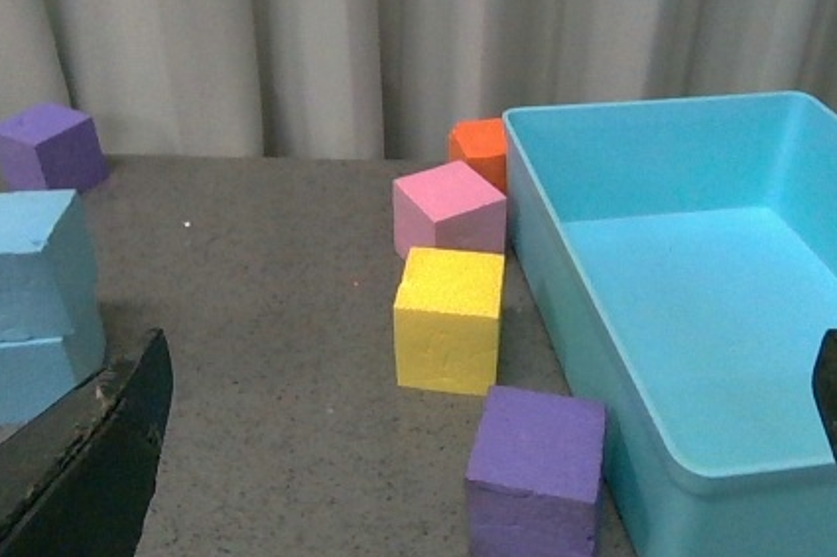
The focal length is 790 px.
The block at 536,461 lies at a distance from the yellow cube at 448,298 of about 11.6 cm.
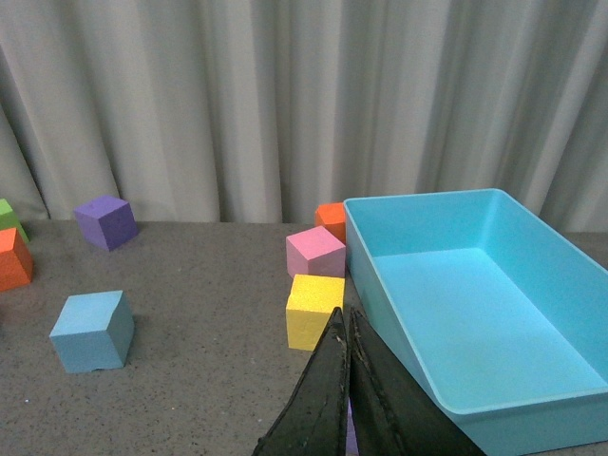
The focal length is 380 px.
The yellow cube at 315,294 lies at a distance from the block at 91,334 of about 23.4 cm.
